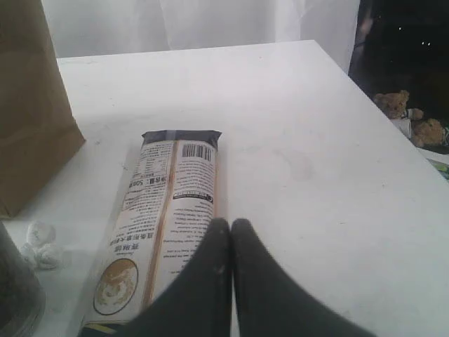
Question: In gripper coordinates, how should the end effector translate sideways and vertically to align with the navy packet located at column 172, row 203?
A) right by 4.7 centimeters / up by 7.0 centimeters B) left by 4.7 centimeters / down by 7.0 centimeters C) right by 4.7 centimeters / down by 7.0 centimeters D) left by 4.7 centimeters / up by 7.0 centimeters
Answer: B) left by 4.7 centimeters / down by 7.0 centimeters

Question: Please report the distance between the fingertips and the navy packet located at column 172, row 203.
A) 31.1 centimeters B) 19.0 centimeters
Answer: B) 19.0 centimeters

